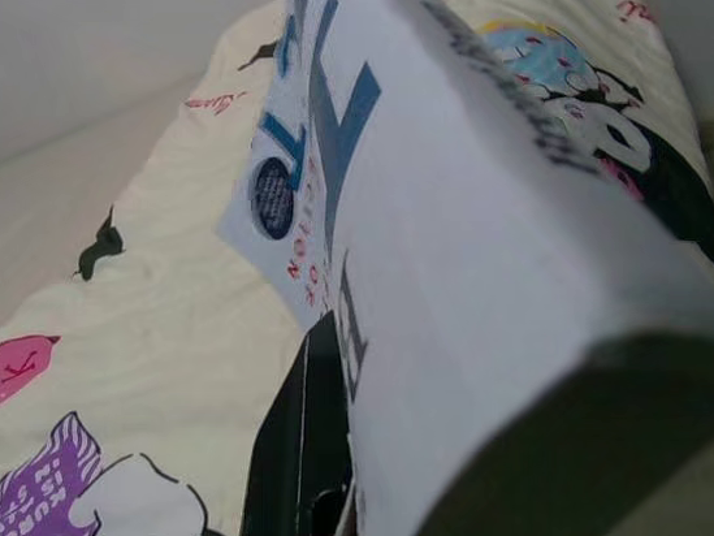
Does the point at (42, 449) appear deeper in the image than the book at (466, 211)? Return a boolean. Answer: true
